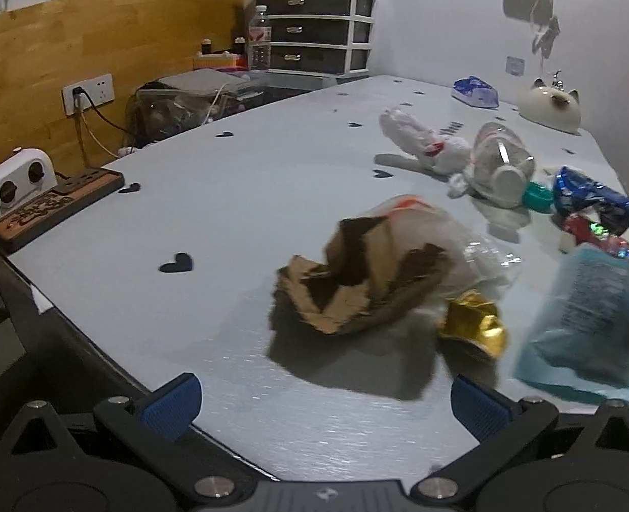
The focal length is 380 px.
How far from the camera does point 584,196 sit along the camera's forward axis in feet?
1.068

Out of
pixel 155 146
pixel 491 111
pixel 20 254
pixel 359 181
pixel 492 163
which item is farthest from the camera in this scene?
pixel 491 111

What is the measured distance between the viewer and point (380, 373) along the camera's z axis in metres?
0.199

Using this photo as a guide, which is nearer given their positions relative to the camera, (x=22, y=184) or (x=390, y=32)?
(x=22, y=184)

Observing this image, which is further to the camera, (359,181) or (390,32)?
(390,32)

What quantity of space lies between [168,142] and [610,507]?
1.969 ft

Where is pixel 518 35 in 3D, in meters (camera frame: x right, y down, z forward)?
(0.599, -0.682, 0.877)

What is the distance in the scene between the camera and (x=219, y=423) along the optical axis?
16.9 centimetres

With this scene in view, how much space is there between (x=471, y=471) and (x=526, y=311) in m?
0.220

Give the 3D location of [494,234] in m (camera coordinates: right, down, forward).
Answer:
(0.170, -0.023, 0.331)

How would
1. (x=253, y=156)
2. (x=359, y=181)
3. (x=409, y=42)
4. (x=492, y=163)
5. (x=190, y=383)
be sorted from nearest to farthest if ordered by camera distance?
(x=190, y=383) → (x=492, y=163) → (x=359, y=181) → (x=253, y=156) → (x=409, y=42)

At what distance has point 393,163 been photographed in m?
0.465

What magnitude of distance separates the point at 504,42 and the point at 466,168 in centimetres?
84.6

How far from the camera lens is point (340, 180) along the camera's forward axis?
0.411m

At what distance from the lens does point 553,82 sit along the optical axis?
0.775 m

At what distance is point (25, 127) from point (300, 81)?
2.574 ft

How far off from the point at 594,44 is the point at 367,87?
2.371ft

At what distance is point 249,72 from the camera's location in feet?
3.521

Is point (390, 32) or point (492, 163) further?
point (390, 32)

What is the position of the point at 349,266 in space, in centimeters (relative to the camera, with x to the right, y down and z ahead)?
(2.0, 0.6, 21.6)

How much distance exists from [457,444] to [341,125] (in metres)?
0.536

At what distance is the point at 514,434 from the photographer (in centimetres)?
7.2

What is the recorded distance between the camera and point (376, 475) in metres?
0.148
